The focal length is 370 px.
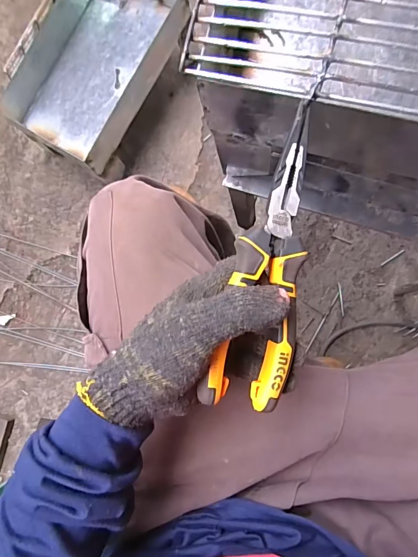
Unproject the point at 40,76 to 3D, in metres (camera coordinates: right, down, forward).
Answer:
(-0.345, -0.407, 0.790)

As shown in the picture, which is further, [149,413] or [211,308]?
[149,413]

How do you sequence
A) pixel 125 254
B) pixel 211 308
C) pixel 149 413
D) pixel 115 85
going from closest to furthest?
pixel 211 308, pixel 149 413, pixel 125 254, pixel 115 85

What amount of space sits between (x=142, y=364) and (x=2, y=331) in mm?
804

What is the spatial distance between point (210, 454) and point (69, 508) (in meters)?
0.145

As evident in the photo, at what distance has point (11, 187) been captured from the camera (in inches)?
36.05

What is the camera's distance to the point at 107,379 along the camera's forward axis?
9.16 inches

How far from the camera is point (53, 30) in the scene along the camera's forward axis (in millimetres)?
780

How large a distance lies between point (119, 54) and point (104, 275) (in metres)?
0.665

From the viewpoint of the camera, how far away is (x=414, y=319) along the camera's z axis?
76.4 centimetres

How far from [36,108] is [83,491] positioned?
32.16 inches

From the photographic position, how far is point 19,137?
0.926 metres

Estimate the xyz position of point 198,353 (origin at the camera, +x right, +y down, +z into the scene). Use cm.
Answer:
(-0.6, 4.6, 21.6)

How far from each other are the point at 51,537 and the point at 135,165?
0.782 m

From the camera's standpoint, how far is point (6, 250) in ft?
2.949

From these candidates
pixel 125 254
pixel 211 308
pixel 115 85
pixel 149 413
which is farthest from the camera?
pixel 115 85

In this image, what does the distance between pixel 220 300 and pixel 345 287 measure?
62.9 cm

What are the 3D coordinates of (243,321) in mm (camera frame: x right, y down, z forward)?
(20, 26, 219)

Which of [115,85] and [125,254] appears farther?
[115,85]

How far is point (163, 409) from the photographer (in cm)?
24.6

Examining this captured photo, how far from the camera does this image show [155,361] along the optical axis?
8.58 inches

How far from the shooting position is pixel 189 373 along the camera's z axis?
219mm

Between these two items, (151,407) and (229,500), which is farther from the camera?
(229,500)
